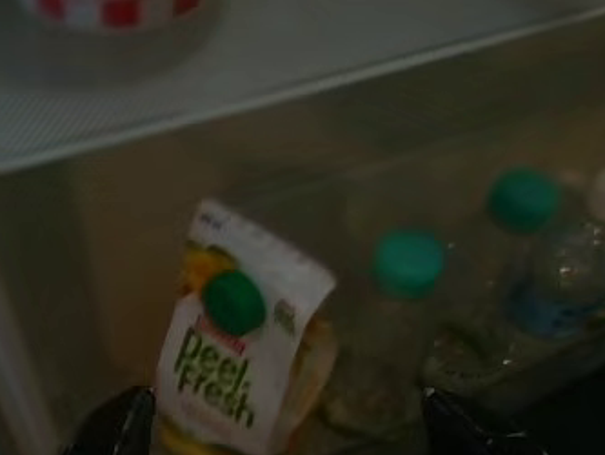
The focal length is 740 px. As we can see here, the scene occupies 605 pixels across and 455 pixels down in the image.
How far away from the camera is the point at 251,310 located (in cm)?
30.0

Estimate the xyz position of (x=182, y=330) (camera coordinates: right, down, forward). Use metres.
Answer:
(-0.054, 0.046, 0.330)

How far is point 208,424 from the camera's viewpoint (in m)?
0.347

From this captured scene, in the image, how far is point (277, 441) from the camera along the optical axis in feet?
1.111

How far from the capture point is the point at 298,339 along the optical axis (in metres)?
0.299

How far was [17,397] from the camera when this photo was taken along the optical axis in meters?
0.337

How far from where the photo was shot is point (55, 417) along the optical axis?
1.196ft

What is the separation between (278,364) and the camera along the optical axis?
1.011 feet

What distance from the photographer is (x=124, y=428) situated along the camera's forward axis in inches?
3.69

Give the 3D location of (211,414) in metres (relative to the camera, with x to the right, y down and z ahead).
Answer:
(-0.042, 0.087, 0.341)

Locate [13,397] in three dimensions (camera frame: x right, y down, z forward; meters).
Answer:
(-0.137, 0.080, 0.338)

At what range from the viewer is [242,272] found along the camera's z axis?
0.302m
